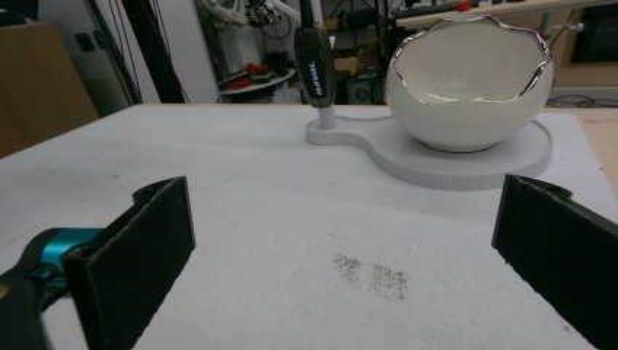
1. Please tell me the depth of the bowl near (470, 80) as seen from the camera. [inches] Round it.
12 in
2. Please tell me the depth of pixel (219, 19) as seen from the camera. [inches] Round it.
107 in
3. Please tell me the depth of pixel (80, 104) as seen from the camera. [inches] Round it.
70 in
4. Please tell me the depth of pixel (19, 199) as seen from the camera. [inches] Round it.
15 in
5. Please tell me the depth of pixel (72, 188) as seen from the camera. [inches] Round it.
15 in
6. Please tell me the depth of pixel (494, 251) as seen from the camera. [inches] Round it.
8 in
